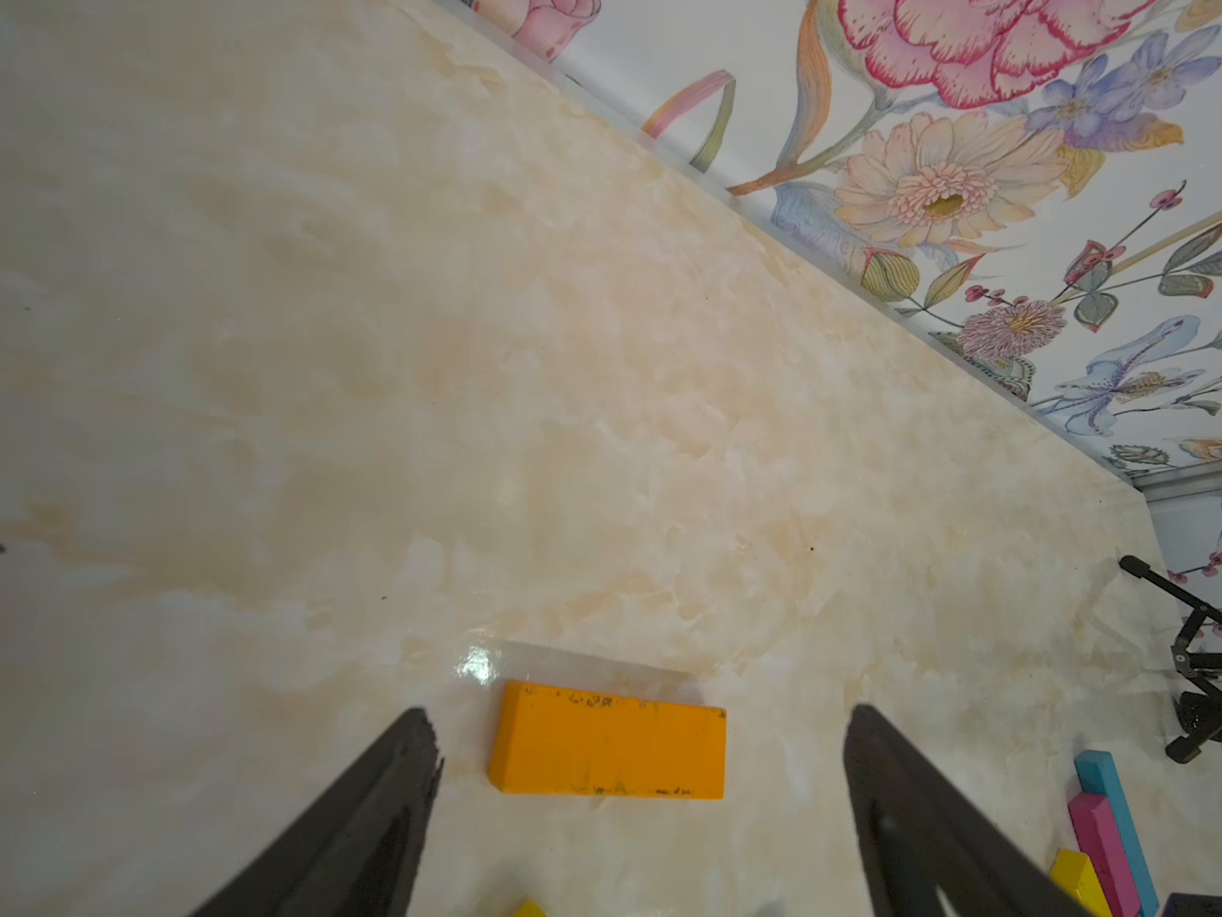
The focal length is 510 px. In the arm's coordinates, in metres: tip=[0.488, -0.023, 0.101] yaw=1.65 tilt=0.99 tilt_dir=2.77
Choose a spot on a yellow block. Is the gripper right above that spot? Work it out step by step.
Yellow block: pixel (581, 743)
Spot straight below the gripper: (485, 709)
Error right in the picture ≈ 0.028 m
Error up in the picture ≈ -0.009 m
Picture right, in the arm's axes = (cos(yaw), sin(yaw)) = (cos(1.65), sin(1.65)) = (-0.079, 0.997)
Picture up, in the arm's axes = (-sin(yaw), cos(yaw)) = (-0.997, -0.079)
Move = error right · picture right + error up · picture up = 0.028 · (-0.079, 0.997) + (-0.009) · (-0.997, -0.079) = (0.007, 0.029) m
Goal = tip + move = (0.488, -0.023) + (0.007, 0.029) = (0.495, 0.006) m
Length of the move = √(0.007² + 0.029²) = 0.030 m
Lined up (within 0.02 m)? 0.030 ≥ 0.02, so no
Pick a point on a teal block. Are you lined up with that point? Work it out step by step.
Teal block: pixel (1095, 762)
Spot straight below the gripper: (485, 709)
Error right in the picture ≈ 0.438 m
Error up in the picture ≈ -0.048 m
Picture right, in the arm's axes = (cos(yaw), sin(yaw)) = (cos(1.65), sin(1.65)) = (-0.079, 0.997)
Picture up, in the arm's axes = (-sin(yaw), cos(yaw)) = (-0.997, -0.079)
Move = error right · picture right + error up · picture up = 0.438 · (-0.079, 0.997) + (-0.048) · (-0.997, -0.079) = (0.013, 0.440) m
Goal = tip + move = (0.488, -0.023) + (0.013, 0.440) = (0.501, 0.417) m
Length of the move = √(0.013² + 0.440²) = 0.440 m
Lined up (within 0.02 m)? 0.440 ≥ 0.02, so no
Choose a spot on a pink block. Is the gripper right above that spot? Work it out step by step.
Pink block: pixel (1090, 810)
Spot straight below the gripper: (485, 709)
Error right in the picture ≈ 0.409 m
Error up in the picture ≈ -0.072 m
Picture right, in the arm's axes = (cos(yaw), sin(yaw)) = (cos(1.65), sin(1.65)) = (-0.079, 0.997)
Picture up, in the arm's axes = (-sin(yaw), cos(yaw)) = (-0.997, -0.079)
Move = error right · picture right + error up · picture up = 0.409 · (-0.079, 0.997) + (-0.072) · (-0.997, -0.079) = (0.039, 0.413) m
Goal = tip + move = (0.488, -0.023) + (0.039, 0.413) = (0.527, 0.390) m
Length of the move = √(0.039² + 0.413²) = 0.415 m
Lined up (within 0.02 m)? 0.415 ≥ 0.02, so no
